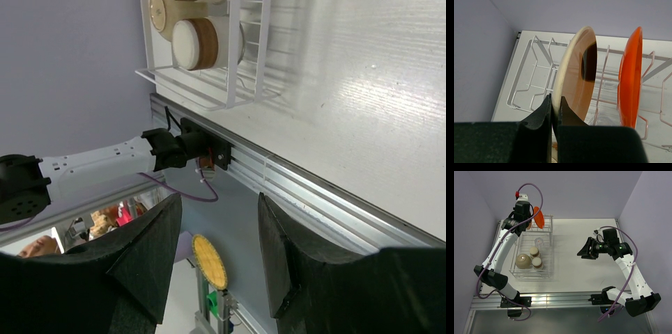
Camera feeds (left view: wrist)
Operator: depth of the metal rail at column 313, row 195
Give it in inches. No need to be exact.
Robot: approximately 18 in
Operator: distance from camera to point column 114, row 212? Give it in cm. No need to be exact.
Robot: approximately 156 cm
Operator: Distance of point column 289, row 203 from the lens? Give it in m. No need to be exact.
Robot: approximately 0.50 m
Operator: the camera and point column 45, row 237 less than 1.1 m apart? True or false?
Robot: false
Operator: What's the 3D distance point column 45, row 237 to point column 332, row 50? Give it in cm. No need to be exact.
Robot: approximately 180 cm
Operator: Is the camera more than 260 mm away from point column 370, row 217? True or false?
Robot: true
